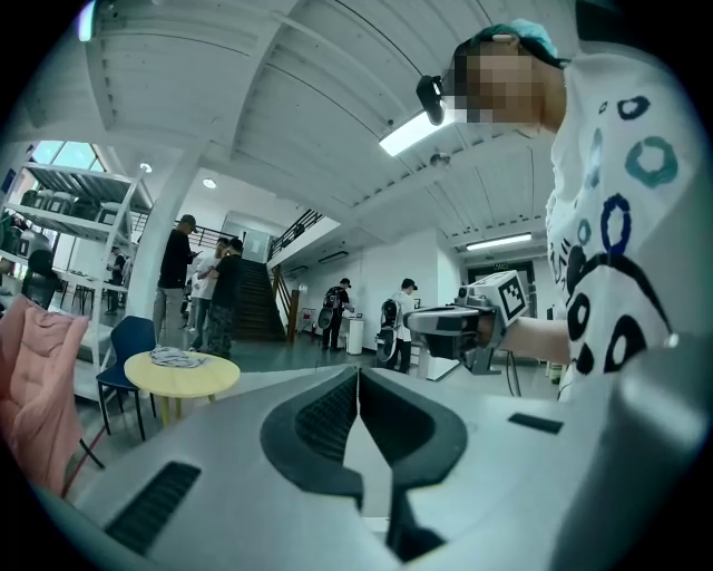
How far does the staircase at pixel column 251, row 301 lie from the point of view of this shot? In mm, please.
~4417 mm
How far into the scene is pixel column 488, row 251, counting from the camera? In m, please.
~3.363 m
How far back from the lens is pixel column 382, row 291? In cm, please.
~357.2 cm
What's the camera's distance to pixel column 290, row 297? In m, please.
~4.363 m
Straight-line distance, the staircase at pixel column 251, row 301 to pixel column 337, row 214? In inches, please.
~143.3 in
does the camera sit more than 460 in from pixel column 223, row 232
no
